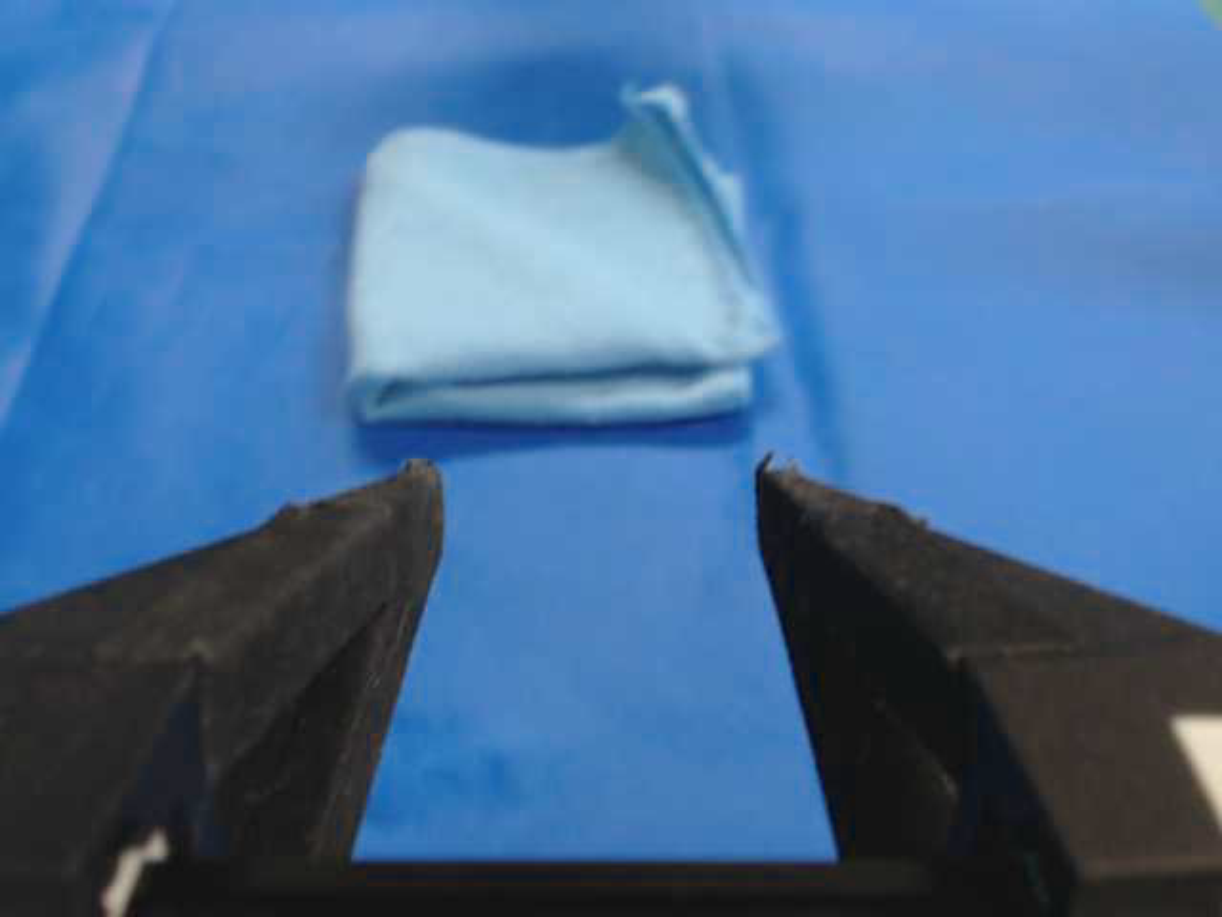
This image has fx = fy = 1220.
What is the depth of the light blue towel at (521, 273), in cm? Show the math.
True span ≈ 14.5 cm
Edge pixels: (349, 298), (741, 242)
Apparent span = √((741 − 349)² + (298 − 242)²) = 396 px
Depth = focal length × true span ÷ apparent span = 1220 × 14.5 ÷ 396 = 44.7 cm
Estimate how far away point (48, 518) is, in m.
0.39
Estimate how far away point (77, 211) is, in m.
0.51
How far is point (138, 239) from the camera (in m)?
0.49
